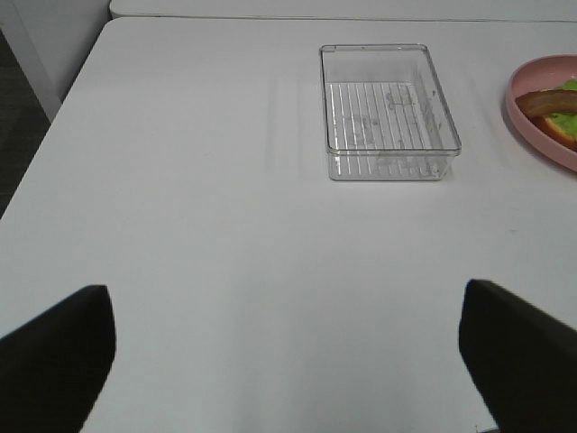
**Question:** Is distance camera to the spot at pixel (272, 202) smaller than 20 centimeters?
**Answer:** no

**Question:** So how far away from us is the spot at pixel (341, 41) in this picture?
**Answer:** 65.2 centimeters

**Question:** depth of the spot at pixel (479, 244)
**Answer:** 42.4 centimeters

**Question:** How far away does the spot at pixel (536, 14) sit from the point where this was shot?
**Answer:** 69.6 centimeters

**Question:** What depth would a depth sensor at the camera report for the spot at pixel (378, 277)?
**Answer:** 40.0 centimeters

